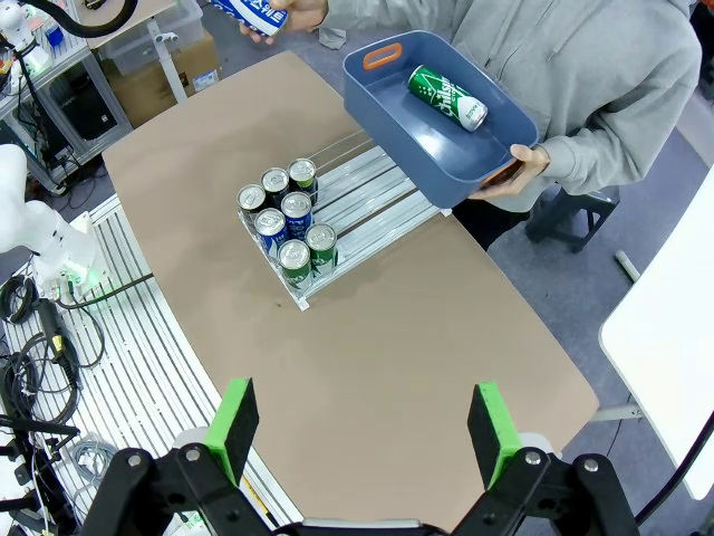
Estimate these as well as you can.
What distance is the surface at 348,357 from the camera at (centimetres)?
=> The surface at 348,357 sits about 73.0 centimetres away.
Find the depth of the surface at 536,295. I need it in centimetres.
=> Around 175.7 centimetres.
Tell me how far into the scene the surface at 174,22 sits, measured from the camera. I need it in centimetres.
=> It's roughly 153.2 centimetres from the lens.
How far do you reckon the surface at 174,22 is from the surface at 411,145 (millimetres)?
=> About 1732 millimetres, straight-line.
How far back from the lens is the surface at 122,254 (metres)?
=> It's roughly 0.925 metres from the lens.
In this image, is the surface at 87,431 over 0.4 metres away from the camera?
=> Yes.
